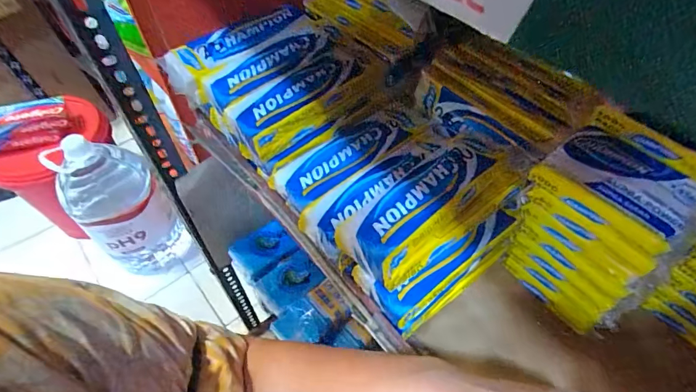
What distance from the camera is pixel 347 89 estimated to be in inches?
14.65

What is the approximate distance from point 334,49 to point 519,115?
0.181 meters

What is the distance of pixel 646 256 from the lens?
0.787 feet

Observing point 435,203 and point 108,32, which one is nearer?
point 435,203

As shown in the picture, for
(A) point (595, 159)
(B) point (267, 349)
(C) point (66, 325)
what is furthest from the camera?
(B) point (267, 349)

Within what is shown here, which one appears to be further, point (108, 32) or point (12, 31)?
point (12, 31)

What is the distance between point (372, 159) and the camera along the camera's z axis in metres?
0.356

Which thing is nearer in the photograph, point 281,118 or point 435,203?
point 435,203

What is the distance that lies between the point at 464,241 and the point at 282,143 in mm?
171

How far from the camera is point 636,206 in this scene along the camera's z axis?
24.4cm

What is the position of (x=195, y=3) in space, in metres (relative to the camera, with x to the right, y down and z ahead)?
(-0.162, -0.204, 0.425)

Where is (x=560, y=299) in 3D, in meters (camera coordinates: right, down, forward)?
(0.171, 0.083, 0.324)

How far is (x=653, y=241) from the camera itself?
9.18 inches

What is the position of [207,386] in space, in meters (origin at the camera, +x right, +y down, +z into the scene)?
(-0.102, 0.138, 0.291)

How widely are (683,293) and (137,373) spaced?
0.386 meters

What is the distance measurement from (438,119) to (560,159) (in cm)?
12.7

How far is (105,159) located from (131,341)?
76.6 centimetres

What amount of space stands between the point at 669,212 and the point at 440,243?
136mm

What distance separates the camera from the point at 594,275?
0.285 meters

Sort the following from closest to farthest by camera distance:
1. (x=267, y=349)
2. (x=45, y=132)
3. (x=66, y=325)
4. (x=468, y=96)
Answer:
(x=66, y=325) < (x=267, y=349) < (x=468, y=96) < (x=45, y=132)

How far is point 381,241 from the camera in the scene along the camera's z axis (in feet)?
0.873

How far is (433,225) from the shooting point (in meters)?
0.274

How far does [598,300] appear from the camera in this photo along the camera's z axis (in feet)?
0.963
